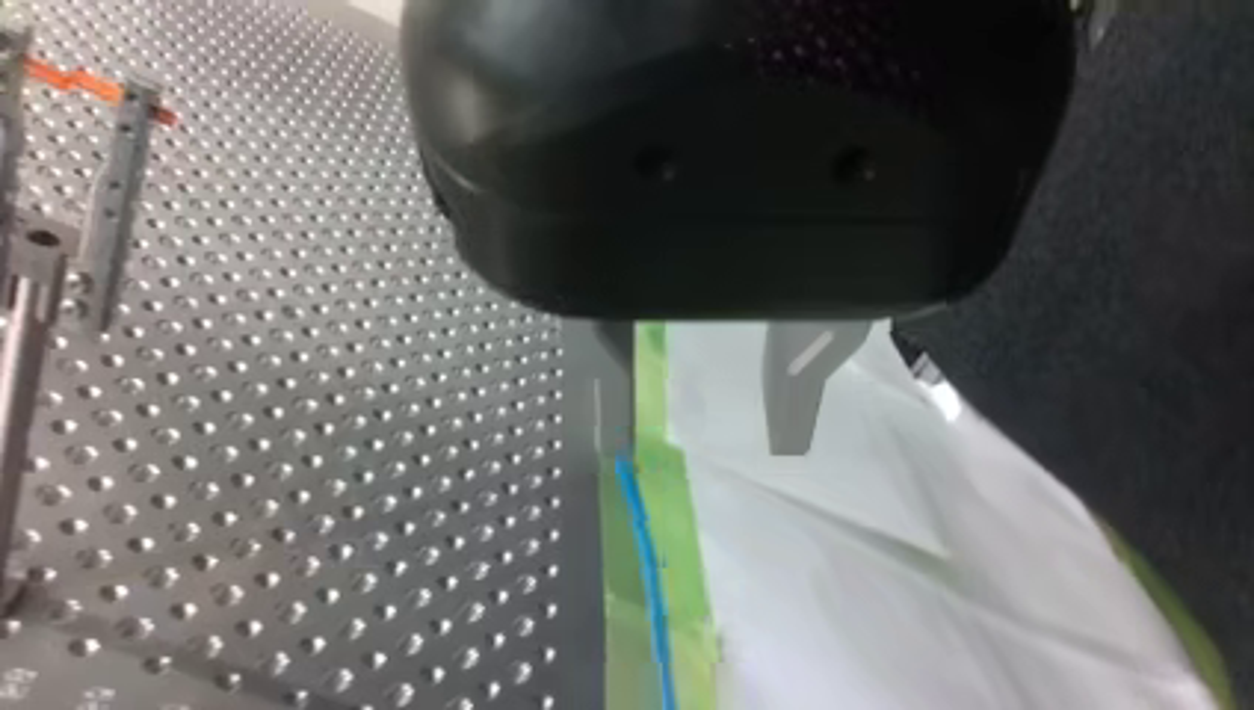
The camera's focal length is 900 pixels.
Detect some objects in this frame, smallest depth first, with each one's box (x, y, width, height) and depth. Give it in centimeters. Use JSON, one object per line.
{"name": "metal bracket", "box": [68, 77, 92, 257], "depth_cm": 19.2}
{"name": "metal rod", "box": [0, 231, 65, 370], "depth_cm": 19.7}
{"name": "blue strip", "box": [615, 456, 62, 254], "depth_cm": 43.5}
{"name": "green tape", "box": [600, 322, 119, 388], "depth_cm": 44.9}
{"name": "white paper sheet", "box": [668, 325, 545, 385], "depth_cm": 52.5}
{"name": "green tape", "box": [1103, 527, 133, 183], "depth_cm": 60.0}

